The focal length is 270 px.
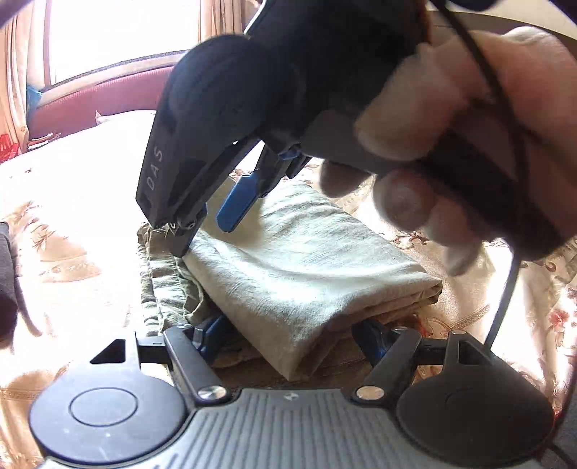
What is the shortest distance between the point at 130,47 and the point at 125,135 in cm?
184.0

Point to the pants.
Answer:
(310, 267)

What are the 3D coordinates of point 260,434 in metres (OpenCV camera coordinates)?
(-0.006, 0.039, 0.046)

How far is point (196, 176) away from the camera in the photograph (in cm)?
9.2

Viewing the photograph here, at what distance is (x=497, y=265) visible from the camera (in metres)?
0.244

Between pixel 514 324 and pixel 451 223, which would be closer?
pixel 451 223

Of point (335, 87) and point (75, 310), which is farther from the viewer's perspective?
point (75, 310)

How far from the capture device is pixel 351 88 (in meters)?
0.072

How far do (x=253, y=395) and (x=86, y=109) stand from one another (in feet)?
7.955

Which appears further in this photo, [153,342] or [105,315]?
[105,315]

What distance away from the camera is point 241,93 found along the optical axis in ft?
0.222

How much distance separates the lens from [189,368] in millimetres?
71

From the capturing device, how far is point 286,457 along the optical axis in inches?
1.57

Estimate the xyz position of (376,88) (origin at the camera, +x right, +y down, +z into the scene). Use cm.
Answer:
(2.7, -4.9, 6.9)

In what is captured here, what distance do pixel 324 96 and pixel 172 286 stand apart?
0.488 ft

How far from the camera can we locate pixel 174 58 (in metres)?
1.674

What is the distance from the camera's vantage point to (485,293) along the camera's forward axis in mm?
213

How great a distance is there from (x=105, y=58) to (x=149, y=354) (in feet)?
8.880
